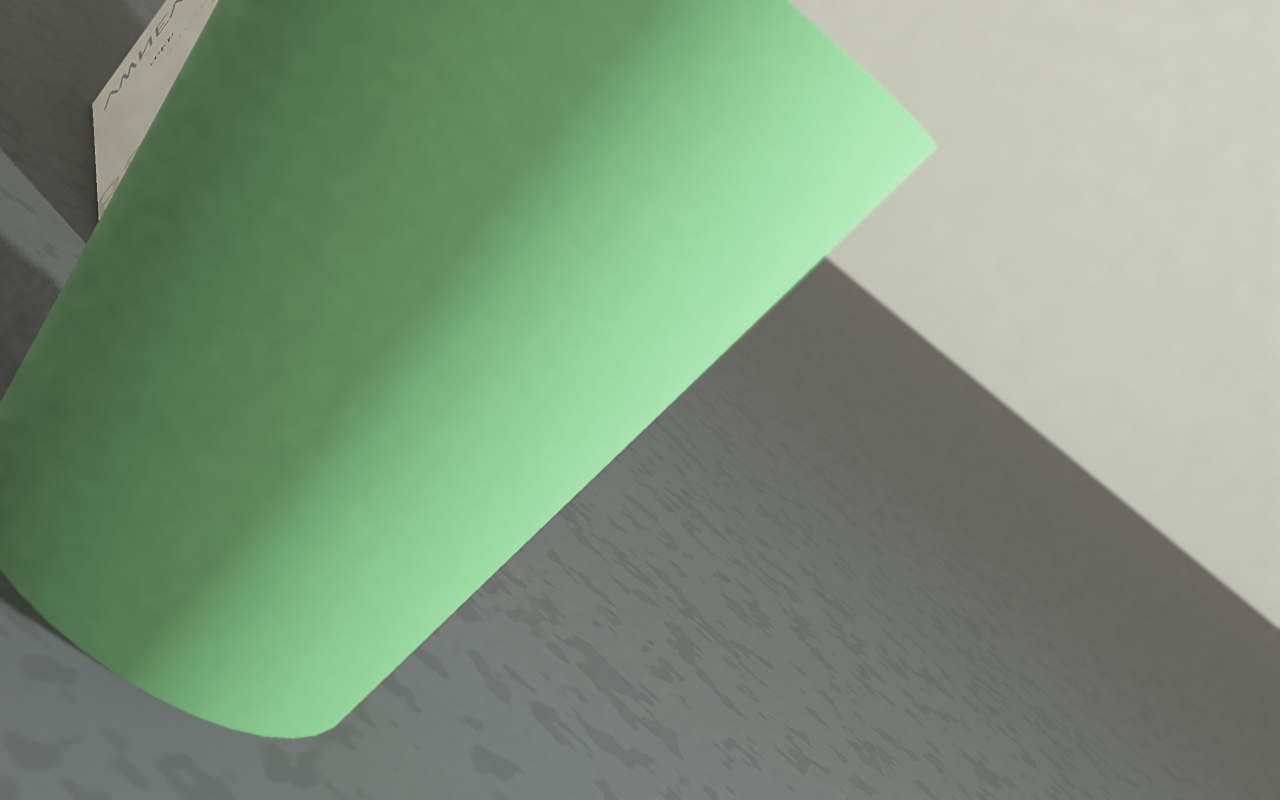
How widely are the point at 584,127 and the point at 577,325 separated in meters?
0.02

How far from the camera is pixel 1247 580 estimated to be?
9.123 ft

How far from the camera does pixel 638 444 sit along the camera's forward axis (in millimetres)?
472

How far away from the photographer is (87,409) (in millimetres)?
177

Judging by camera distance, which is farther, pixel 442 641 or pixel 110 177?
pixel 110 177

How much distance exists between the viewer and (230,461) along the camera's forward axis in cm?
17.2

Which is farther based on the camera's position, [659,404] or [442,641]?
[442,641]

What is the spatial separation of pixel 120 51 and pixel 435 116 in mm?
313

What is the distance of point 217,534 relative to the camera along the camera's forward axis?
0.573 feet

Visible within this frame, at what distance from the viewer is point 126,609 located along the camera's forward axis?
0.584 ft

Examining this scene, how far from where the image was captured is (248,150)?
0.550 feet

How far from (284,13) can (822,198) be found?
0.192 ft

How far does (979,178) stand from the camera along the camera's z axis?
2.85 metres

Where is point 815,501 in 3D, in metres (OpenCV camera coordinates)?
(0.064, 0.037, 0.600)

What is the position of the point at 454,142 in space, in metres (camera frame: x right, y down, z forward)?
(-0.018, -0.025, 0.160)

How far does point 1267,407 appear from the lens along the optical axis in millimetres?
2764

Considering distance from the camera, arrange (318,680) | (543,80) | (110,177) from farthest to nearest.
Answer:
1. (110,177)
2. (318,680)
3. (543,80)

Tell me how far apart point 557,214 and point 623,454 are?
0.29m

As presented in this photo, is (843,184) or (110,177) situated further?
(110,177)

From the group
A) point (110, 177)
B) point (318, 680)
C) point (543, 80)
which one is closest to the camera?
point (543, 80)

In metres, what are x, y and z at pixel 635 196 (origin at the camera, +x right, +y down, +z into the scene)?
(0.000, -0.020, 0.163)

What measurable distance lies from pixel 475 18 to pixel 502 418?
0.137 ft

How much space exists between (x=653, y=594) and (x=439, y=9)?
211mm
